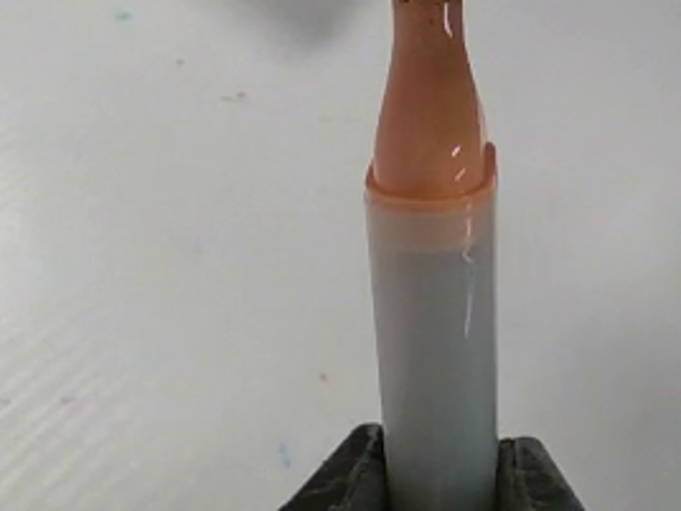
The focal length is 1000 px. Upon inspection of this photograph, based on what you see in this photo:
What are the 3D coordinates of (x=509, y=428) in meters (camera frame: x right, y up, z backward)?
(0.062, -0.063, -0.357)

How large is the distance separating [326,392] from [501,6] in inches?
8.45

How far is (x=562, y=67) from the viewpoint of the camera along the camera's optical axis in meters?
0.46

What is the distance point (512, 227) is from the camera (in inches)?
15.72

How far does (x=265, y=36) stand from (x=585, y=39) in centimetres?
18.0

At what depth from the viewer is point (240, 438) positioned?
0.30 meters

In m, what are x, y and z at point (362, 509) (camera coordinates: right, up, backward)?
(0.003, -0.029, -0.112)

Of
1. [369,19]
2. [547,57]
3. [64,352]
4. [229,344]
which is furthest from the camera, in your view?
[547,57]

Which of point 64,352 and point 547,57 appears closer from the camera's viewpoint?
point 64,352

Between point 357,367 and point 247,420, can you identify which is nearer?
point 247,420

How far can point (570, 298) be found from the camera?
400mm

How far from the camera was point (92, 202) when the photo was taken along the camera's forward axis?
0.31 metres

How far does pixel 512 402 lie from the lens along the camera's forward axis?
0.36m

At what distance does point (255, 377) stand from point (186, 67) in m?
0.11

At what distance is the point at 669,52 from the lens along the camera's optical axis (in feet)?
1.68

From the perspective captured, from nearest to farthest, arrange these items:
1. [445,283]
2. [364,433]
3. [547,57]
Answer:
[445,283], [364,433], [547,57]

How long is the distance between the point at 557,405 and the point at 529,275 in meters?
0.05

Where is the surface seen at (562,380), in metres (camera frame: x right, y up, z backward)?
(0.087, -0.049, -0.381)

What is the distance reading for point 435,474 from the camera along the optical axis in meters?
0.12

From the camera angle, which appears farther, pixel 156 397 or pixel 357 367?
pixel 357 367

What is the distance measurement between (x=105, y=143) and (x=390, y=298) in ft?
0.74

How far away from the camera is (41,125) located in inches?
12.28

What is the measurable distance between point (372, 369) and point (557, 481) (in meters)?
0.22
